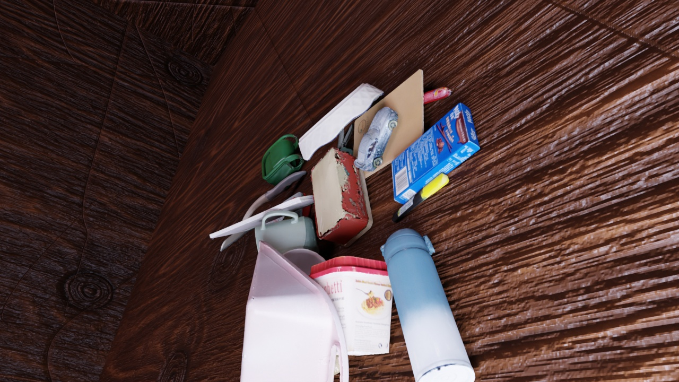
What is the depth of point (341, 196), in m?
0.841
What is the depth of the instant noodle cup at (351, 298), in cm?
68.9
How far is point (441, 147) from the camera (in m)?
0.725
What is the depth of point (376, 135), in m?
0.850
